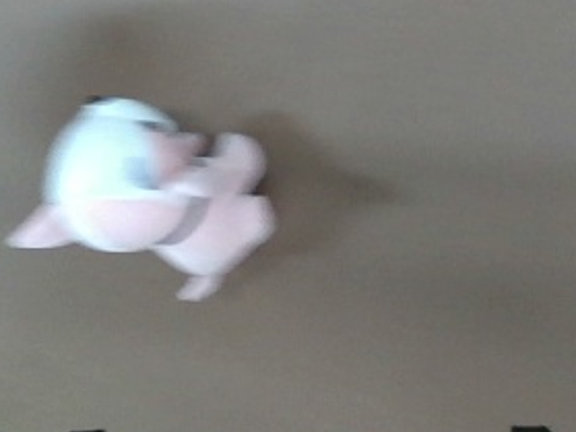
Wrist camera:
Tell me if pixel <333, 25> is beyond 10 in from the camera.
yep
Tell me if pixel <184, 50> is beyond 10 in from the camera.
yep
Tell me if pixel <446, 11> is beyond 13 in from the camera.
yep
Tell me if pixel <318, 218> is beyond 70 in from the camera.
nope
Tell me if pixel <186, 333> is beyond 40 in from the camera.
nope
